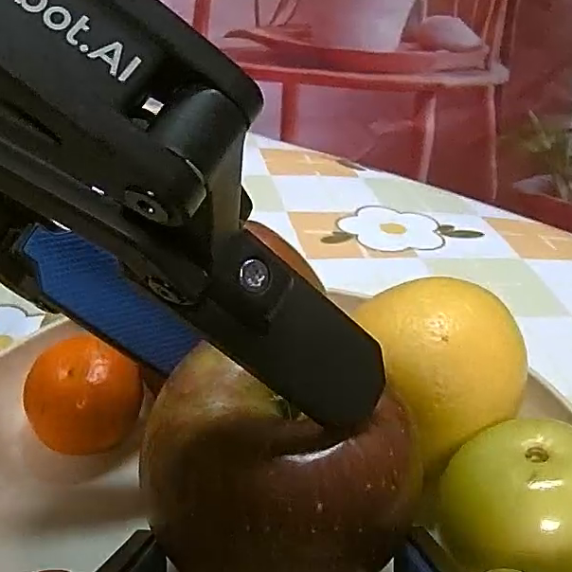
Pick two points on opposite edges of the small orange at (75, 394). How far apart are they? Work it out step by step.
Real size ≈ 3.5 cm
Edge pixels: (31, 367), (131, 429)
Apparent size = √((131 − 31)² + (429 − 367)²) = 118 px
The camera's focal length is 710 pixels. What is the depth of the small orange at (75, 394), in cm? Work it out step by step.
Depth = focal length × real size ÷ apparent size = 710 × 3.5 ÷ 118 = 21.1 cm
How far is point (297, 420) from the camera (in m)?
0.118
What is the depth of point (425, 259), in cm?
32.9
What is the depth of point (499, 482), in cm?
15.4
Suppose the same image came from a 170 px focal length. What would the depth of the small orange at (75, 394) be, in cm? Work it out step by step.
Depth = focal length × real size ÷ apparent size = 170 × 3.5 ÷ 118 = 5.0 cm
